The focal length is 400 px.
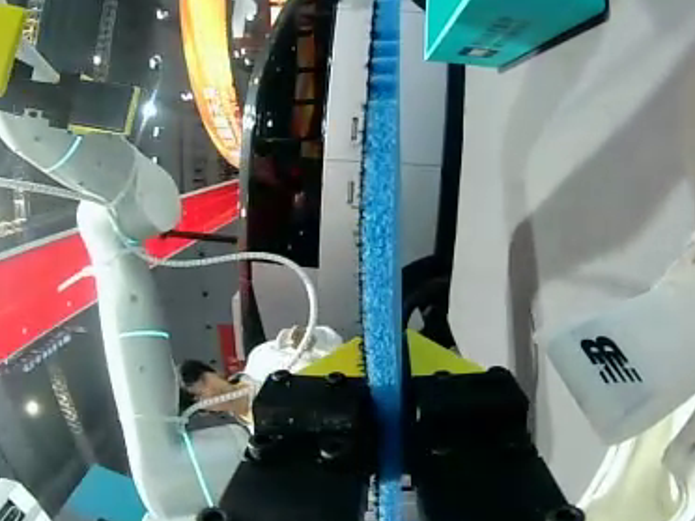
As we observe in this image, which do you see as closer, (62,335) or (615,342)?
(615,342)

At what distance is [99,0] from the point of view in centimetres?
398.1

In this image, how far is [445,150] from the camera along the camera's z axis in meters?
2.493

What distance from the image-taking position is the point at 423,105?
2411 mm

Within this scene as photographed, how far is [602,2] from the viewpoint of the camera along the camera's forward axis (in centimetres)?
26.6

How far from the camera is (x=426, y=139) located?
2478mm

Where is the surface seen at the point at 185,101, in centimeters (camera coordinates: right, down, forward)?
(-285.3, -260.3, 602.2)

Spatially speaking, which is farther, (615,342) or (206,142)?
(206,142)

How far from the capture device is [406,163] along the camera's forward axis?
2533 millimetres

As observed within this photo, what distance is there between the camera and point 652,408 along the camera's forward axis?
9.8 centimetres

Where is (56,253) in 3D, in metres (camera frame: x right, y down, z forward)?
(-3.879, 0.096, 4.252)

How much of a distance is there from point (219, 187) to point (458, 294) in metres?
6.464

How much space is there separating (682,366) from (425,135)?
255.4 cm

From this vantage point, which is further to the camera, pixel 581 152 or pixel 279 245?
pixel 279 245

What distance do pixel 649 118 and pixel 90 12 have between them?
6.319 m

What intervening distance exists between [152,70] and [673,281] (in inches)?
270.99

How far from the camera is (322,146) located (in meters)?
2.610

